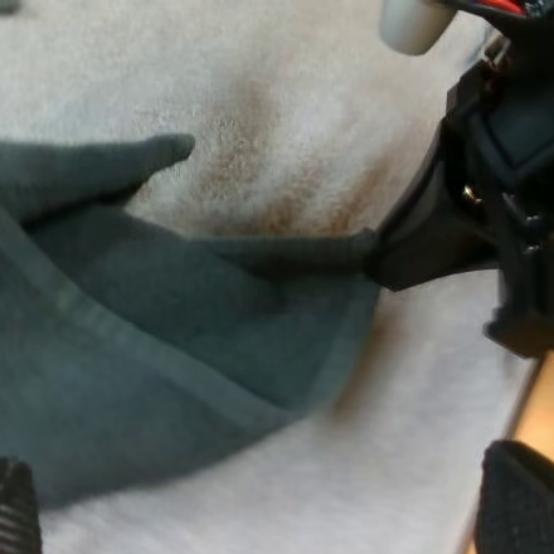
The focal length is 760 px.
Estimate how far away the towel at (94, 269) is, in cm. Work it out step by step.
Real size ~ 16.0 cm
Opposite edges: (94, 145), (94, 492)
Size in the image = 492 - 145 = 347 px
Depth = focal length * real size / size in the image = 760 * 16.0 / 347 = 35.0 cm
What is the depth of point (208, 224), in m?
0.40
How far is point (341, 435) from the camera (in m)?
0.37
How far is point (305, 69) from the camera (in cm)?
46.7
